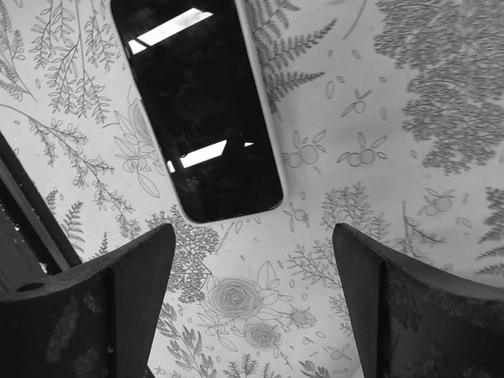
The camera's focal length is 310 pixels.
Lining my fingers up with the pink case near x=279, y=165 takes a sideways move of 1.7cm to the right.
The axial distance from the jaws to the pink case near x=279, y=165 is 5.4cm.
